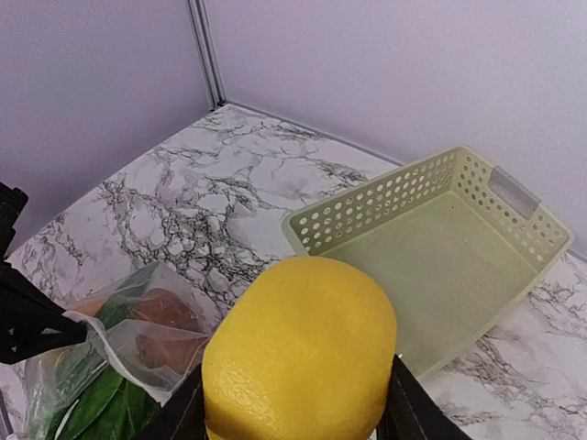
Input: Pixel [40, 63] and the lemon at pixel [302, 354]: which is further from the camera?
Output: Pixel [40, 63] is further.
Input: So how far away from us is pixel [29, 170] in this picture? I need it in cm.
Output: Depth: 49.8 cm.
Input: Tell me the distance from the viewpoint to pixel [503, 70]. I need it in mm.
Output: I'd estimate 305 mm.
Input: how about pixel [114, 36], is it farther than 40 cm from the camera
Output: Yes
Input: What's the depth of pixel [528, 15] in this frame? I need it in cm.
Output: 23.8 cm, roughly.
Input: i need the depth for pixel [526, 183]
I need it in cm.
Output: The camera is 36.3 cm from pixel [526, 183].
